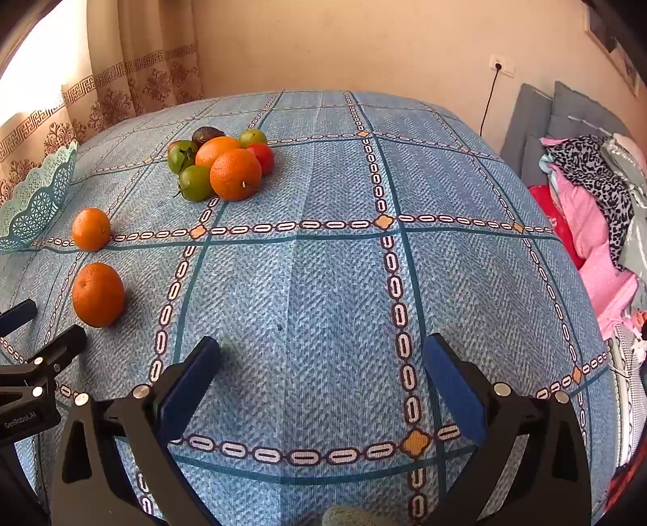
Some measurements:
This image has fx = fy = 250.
<question>Distance of the spot at pixel (x=373, y=198) from the lens? A rough figure will do.</question>
<answer>~18 cm</answer>
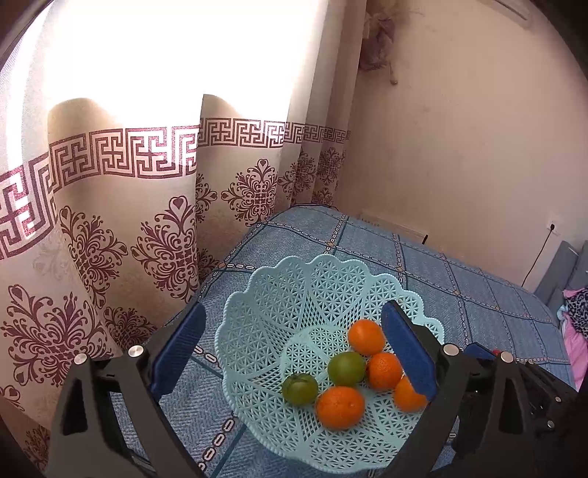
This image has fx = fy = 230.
<question>Distance of the spot at pixel (x=305, y=305) from the lens? A rough figure will do.</question>
<answer>~24 cm</answer>
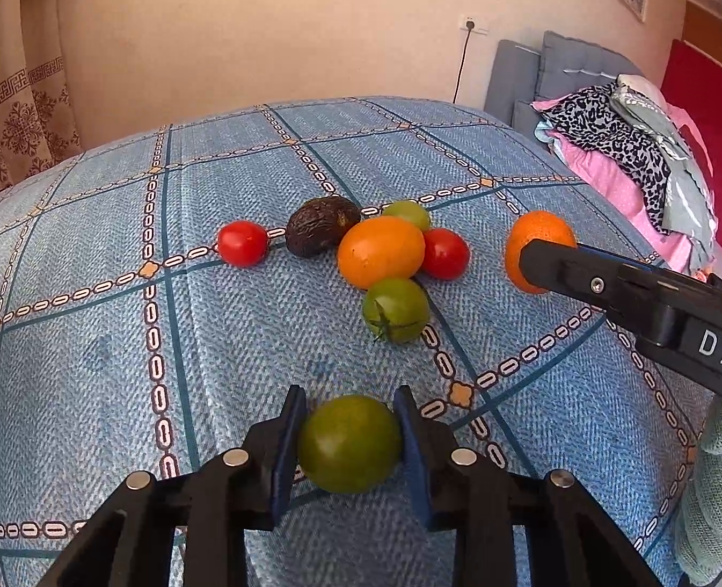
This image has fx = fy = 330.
<question>Distance of the spot at pixel (x=521, y=66) from the lens? A rough figure will do.</question>
<answer>~113 cm</answer>
